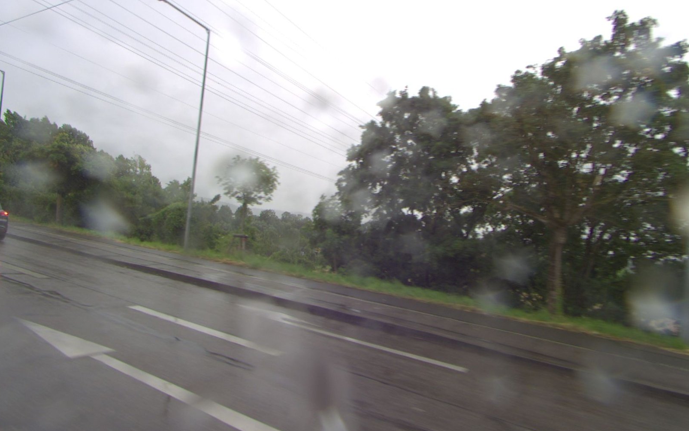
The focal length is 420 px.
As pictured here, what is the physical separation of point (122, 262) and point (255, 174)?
5.21m

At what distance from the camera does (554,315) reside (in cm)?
990

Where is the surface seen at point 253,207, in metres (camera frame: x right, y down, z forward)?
(-3.51, -0.30, 16.25)

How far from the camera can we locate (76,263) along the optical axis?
11.5m

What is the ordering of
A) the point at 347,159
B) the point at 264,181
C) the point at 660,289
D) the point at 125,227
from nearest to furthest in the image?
1. the point at 660,289
2. the point at 264,181
3. the point at 347,159
4. the point at 125,227

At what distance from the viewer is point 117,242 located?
58.7 feet

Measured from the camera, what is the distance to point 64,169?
20806mm

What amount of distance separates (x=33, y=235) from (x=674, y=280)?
21684mm

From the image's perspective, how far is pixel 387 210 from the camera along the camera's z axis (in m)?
23.0

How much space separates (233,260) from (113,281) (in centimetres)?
540

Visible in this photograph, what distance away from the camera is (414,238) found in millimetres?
19590

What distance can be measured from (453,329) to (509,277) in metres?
8.05

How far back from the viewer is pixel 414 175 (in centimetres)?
1773

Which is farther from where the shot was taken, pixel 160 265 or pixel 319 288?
pixel 160 265

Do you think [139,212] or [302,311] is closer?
[302,311]

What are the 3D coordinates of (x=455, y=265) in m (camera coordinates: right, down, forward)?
(4.21, 1.84, 16.08)

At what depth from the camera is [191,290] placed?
9.46m

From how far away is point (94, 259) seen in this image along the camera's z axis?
13.0m

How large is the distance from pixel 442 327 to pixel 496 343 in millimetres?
1068

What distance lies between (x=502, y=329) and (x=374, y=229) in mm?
14017

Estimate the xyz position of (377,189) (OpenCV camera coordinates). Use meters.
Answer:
(1.65, -1.22, 21.57)

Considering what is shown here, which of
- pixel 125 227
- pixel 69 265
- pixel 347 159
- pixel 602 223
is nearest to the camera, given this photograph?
pixel 69 265

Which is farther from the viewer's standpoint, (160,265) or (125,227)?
(125,227)
